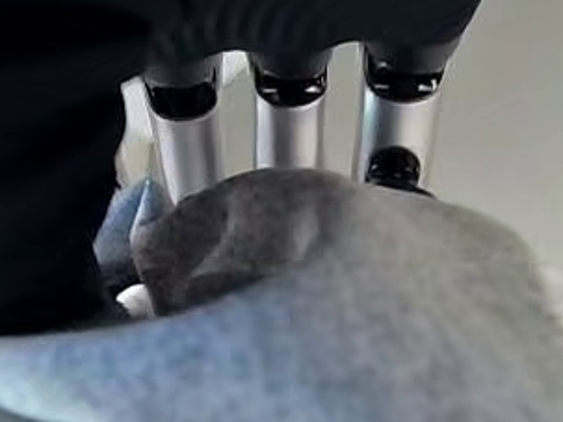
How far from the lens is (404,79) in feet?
0.410

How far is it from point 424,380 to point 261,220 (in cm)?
3.4

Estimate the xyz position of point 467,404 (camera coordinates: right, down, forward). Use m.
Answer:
(0.022, 0.023, 0.068)

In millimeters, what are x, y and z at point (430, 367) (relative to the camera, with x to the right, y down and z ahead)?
(18, 19, 70)

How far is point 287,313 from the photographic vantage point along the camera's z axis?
7.3cm

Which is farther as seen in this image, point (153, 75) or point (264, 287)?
point (153, 75)

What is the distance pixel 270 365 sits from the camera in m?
0.069

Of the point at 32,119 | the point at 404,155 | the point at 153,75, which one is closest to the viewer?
the point at 32,119

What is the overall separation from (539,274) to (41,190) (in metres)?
0.066

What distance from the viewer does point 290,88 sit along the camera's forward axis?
0.125 meters

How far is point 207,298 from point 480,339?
0.037 meters

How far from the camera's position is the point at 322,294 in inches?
2.97

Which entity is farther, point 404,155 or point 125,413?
point 404,155

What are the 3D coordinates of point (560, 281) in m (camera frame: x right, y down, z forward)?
(0.038, 0.010, 0.081)

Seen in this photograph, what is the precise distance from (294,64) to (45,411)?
7.5cm

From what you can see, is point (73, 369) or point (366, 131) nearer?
point (73, 369)

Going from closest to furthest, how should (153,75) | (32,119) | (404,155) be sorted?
1. (32,119)
2. (153,75)
3. (404,155)

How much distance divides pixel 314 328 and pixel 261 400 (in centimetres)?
1.1

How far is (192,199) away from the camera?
9.8 centimetres

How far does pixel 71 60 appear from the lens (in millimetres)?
59

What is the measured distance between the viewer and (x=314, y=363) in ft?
0.228

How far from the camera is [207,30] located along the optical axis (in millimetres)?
81
